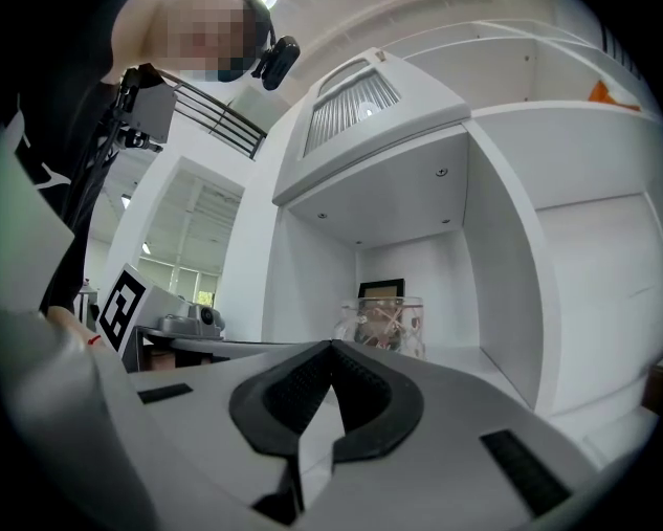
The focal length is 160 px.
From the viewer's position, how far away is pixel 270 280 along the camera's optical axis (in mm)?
222

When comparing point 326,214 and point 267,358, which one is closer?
point 267,358

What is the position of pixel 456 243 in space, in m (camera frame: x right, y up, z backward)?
(0.256, 0.045, -0.275)

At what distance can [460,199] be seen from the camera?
0.609 feet

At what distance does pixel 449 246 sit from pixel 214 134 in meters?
2.737

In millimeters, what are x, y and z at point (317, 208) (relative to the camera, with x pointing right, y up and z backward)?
(-21, 89, -239)

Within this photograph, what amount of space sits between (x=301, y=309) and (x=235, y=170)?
195.6cm

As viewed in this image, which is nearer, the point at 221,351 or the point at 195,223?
the point at 221,351

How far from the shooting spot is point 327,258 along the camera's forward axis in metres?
0.311

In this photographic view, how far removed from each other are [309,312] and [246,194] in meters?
1.713

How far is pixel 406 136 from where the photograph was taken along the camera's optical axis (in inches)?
5.14

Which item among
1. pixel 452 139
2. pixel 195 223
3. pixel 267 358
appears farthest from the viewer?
pixel 195 223

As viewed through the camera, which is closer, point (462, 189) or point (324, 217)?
point (462, 189)

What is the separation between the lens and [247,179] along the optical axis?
157.7 cm

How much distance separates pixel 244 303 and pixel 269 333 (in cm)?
81.0

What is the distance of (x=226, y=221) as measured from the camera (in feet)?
7.664

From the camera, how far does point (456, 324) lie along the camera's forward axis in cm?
24.2

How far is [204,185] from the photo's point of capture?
4.890ft

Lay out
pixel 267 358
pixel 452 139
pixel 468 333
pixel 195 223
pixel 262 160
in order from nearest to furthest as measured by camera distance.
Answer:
pixel 267 358, pixel 452 139, pixel 468 333, pixel 262 160, pixel 195 223

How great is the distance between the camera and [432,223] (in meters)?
0.257

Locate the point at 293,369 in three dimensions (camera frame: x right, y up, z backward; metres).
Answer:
(-0.018, -0.048, -0.065)

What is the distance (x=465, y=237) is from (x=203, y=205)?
283.8cm

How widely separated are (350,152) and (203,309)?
9.30 inches
